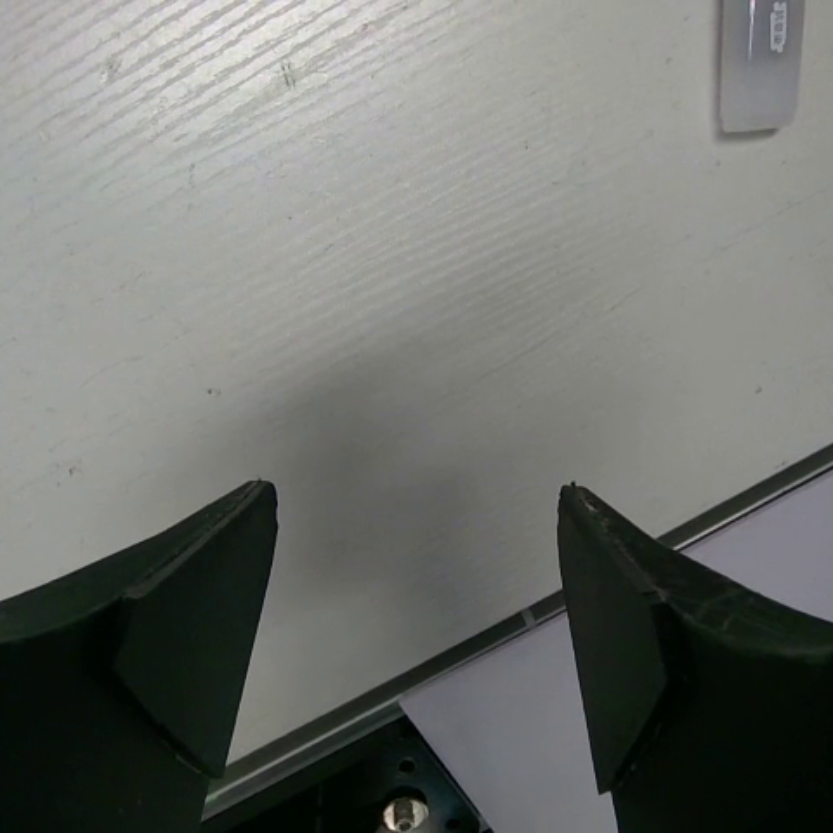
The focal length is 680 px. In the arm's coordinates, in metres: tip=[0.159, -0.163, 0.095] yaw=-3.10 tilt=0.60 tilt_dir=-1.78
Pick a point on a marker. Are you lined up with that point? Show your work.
Marker: at (759, 70)
Spot straight below the gripper: (381, 396)
Gap right in the image: about 0.114 m
Gap up in the image: about 0.100 m
Image right, in the arm's axes = (cos(yaw), sin(yaw)) = (cos(-3.10), sin(-3.10)) = (-0.999, -0.042)
Image up, in the arm's axes = (-sin(yaw), cos(yaw)) = (0.042, -0.999)
Move = gap right * image right + gap up * image up = 0.114 * (-0.999, -0.042) + 0.100 * (0.042, -0.999) = (-0.110, -0.105) m
New position = tip + move = (0.159, -0.163) + (-0.110, -0.105) = (0.049, -0.268) m
Distance to move = sqrt((-0.110)^2 + (-0.105)^2) = 0.152 m
Lined up (within 0.02 m)? 0.152 >= 0.02, so no
